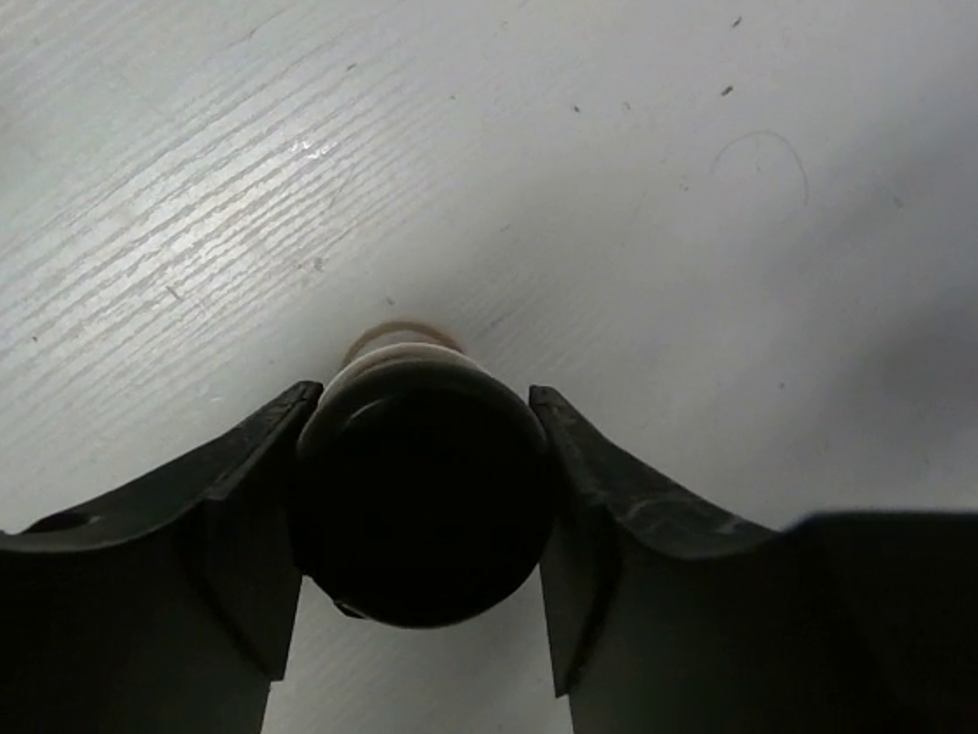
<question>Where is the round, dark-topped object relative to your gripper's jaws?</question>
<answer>Between the two jaws.</answer>
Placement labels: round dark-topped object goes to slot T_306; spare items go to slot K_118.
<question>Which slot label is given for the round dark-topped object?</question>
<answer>The round dark-topped object goes to slot T_306.</answer>
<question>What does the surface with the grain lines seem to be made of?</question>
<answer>Painted wood or wood-effect laminate.</answer>
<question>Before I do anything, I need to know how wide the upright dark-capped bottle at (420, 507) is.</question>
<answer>4.1 centimetres.</answer>
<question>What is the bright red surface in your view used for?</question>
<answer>The surface is white, not red.</answer>
